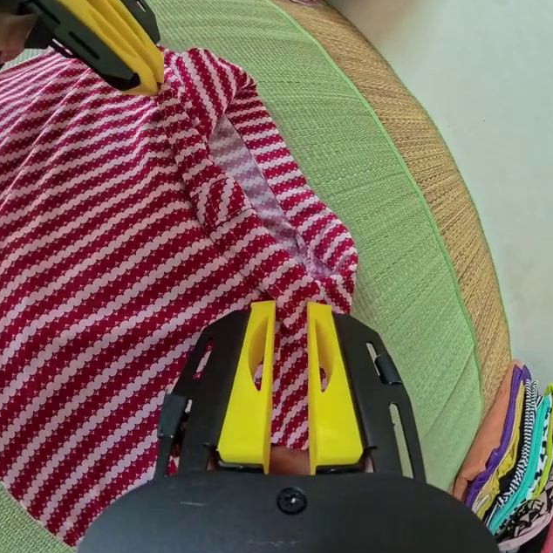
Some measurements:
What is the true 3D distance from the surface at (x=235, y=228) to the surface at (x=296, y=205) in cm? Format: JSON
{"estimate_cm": 5.6}
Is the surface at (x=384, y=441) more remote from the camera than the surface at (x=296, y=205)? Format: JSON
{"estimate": false}
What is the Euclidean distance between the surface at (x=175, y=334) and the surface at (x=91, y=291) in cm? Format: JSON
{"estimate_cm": 5.5}
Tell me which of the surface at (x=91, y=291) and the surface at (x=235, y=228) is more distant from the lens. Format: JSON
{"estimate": "surface at (x=235, y=228)"}
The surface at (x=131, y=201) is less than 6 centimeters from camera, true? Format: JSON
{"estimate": false}
